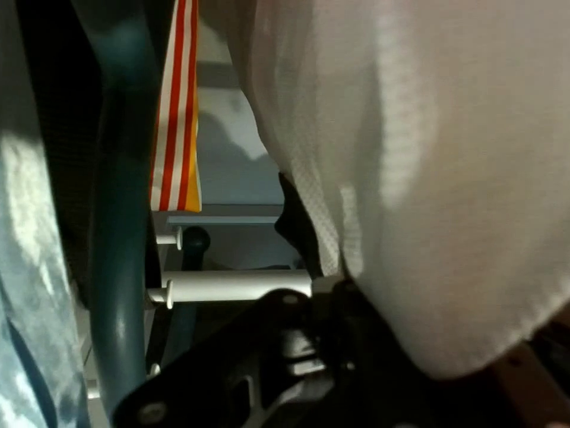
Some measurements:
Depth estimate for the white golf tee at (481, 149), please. Roughly 8.1 centimetres
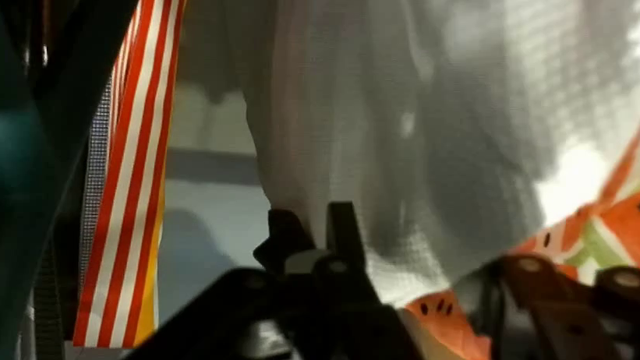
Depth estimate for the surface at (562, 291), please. Roughly 11.9 centimetres
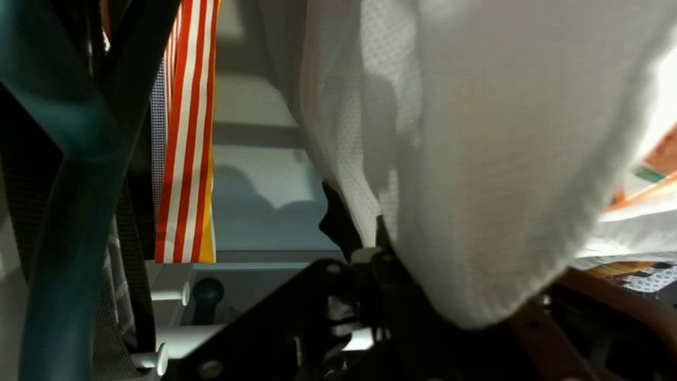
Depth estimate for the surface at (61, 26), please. Roughly 9.8 centimetres
